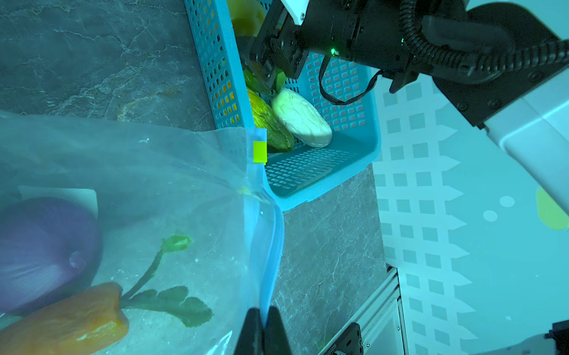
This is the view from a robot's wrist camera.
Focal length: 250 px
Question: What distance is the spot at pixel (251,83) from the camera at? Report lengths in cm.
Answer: ~31.3 centimetres

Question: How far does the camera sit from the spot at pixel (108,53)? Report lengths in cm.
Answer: ~23.7 centimetres

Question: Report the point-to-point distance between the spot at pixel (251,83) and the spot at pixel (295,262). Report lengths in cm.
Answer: ~26.9 centimetres

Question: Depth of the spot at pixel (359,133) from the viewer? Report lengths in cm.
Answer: ~42.2 centimetres

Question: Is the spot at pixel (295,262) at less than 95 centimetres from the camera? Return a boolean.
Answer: True

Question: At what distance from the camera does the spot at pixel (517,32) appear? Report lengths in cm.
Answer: ~17.4 centimetres

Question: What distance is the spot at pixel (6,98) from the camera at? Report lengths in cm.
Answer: ~18.3 centimetres

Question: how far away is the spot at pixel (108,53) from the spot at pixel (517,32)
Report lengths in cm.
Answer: ~32.9 centimetres

